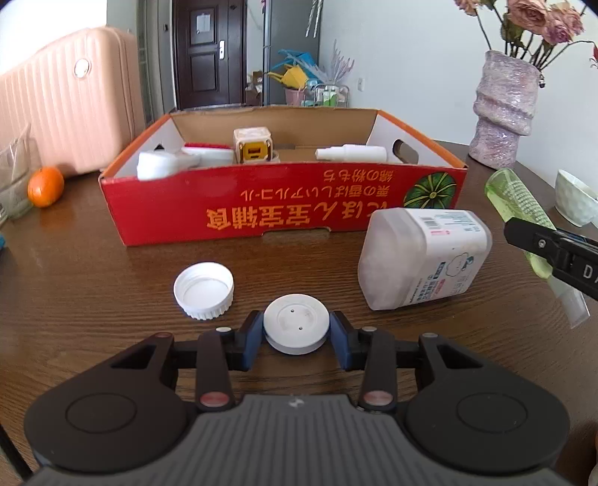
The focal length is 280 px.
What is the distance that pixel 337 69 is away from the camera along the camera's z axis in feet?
6.168

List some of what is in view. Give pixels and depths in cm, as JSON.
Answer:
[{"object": "small yellow cube", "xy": [252, 146], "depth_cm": 28.2}, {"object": "white screw cap", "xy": [204, 285], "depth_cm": 17.8}, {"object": "red cardboard box", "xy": [262, 213], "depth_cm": 22.2}, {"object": "white spray bottle", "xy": [351, 152], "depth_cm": 35.1}, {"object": "flat white round disc", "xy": [296, 320], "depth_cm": 15.2}, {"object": "white plastic jar", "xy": [424, 257], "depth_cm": 14.6}]

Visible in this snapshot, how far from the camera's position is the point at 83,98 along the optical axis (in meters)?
0.262

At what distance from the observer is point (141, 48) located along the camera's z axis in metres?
2.365

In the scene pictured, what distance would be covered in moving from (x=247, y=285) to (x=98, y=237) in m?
0.174

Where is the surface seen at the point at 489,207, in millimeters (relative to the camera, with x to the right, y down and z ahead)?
(263, -57, 314)

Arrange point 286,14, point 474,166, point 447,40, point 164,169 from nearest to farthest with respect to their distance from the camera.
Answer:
point 164,169 < point 474,166 < point 447,40 < point 286,14

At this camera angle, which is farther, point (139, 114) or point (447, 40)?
point (447, 40)

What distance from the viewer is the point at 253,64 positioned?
3.633 meters

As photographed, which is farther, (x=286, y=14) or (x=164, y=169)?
(x=286, y=14)

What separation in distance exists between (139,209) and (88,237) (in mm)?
100

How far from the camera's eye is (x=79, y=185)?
0.324 m

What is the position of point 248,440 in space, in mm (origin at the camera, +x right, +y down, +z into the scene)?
(-10, 38, 45)

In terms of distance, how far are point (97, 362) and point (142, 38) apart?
3.885 m

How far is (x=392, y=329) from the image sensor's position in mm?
171

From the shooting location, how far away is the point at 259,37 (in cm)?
335.0

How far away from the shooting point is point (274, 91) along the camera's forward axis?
8.282 ft

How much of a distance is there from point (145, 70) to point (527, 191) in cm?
393.5
